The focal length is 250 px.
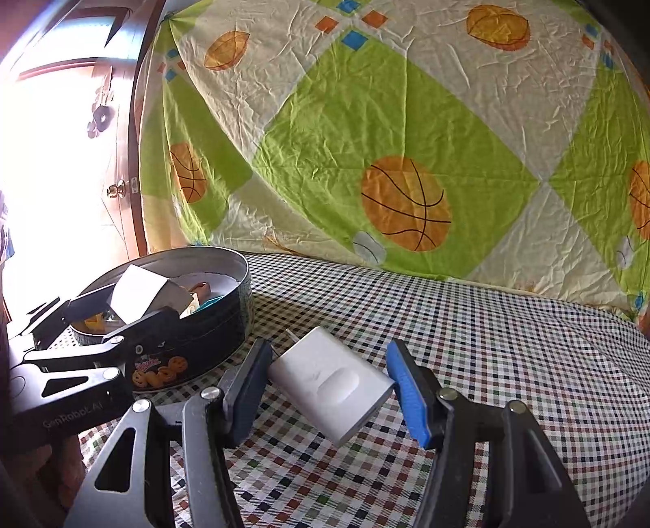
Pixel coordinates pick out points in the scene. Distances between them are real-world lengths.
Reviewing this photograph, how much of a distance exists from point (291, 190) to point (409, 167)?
0.223 m

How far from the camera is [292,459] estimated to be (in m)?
0.142

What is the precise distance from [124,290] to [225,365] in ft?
0.423

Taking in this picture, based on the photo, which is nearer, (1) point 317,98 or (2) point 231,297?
(2) point 231,297

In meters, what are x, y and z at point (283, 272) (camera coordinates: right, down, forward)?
(-0.081, -0.012, 0.452)

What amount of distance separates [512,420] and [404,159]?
1.244ft

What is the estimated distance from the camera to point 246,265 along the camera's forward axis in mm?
308

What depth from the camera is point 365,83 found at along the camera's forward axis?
31.0cm

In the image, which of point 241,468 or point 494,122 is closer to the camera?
point 241,468

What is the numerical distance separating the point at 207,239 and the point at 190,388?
1.445 ft

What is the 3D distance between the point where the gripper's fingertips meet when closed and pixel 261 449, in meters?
0.102

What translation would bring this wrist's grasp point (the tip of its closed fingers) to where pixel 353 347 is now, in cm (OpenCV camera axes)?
(2.6, 3.7, 13.5)

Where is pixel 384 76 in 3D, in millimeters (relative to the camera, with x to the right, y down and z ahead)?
(90, -325, 295)

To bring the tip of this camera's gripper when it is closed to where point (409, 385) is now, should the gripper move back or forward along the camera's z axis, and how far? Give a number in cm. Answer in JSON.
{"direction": "back", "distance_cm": 4.6}

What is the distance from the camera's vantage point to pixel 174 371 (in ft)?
0.611

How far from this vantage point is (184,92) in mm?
429

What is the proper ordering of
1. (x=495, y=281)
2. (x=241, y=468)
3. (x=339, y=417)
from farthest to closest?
(x=495, y=281) > (x=241, y=468) > (x=339, y=417)

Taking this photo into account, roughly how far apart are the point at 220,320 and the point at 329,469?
0.161 metres

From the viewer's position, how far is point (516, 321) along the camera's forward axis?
288 millimetres

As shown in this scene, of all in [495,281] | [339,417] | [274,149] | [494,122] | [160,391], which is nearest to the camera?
[339,417]

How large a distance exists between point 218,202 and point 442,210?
474 mm

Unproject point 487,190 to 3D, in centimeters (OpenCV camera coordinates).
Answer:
(25.0, -13.9, 31.6)

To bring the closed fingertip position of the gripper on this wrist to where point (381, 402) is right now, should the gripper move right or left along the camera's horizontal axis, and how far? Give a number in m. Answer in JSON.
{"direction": "right", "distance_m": 0.021}

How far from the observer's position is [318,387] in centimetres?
9.8

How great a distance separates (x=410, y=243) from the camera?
0.409m

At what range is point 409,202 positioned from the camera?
0.374m
